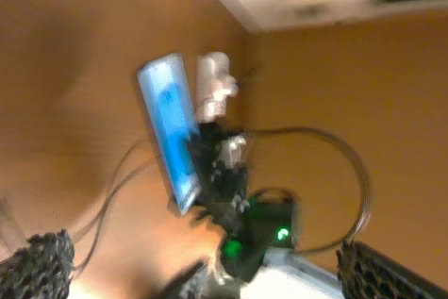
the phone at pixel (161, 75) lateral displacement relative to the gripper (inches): 2.0 to the left
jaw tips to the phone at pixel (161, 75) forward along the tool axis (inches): 9.7
